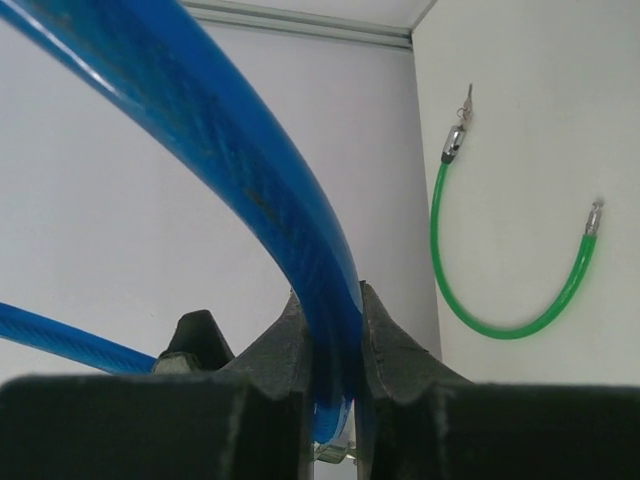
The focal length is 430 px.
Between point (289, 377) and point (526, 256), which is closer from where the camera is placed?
point (289, 377)

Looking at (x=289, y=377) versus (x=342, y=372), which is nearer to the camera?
(x=289, y=377)

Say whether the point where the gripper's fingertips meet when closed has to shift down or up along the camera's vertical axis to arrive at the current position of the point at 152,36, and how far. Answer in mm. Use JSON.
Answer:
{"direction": "up", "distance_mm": 45}

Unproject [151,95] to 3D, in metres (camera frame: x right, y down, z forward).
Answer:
(-0.024, -0.020, 0.062)

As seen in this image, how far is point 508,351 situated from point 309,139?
1.535 feet

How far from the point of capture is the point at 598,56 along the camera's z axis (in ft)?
1.340

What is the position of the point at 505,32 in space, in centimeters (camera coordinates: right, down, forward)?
(23.9, -26.8, 54.0)

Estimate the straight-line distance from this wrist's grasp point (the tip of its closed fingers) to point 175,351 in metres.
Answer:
0.078

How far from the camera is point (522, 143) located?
0.514 metres

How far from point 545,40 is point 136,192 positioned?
23.42 inches

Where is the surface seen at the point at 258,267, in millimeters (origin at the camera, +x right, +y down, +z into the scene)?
(-99, 45, 707)

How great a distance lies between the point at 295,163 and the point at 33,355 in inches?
26.79

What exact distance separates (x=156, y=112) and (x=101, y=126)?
2.316 feet

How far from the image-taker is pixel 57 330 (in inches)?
6.91

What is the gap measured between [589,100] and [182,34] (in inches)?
18.79

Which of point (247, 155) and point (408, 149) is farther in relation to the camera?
point (408, 149)

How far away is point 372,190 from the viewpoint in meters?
0.777

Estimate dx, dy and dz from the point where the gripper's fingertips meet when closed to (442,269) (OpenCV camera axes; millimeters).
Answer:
(193, 31, 543)

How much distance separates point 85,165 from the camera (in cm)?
66.4

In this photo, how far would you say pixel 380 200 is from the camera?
778 mm

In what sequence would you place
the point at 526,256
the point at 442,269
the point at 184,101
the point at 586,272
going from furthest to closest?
the point at 442,269
the point at 526,256
the point at 586,272
the point at 184,101

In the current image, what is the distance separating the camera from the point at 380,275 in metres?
0.757

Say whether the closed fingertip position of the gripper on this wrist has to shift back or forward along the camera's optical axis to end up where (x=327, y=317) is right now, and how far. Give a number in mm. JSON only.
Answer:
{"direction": "back", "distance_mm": 56}

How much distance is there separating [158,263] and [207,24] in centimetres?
41.4

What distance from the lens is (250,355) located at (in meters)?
0.086

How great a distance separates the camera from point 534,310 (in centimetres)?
49.8

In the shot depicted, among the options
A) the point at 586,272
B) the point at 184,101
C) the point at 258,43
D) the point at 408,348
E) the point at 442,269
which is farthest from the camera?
the point at 258,43
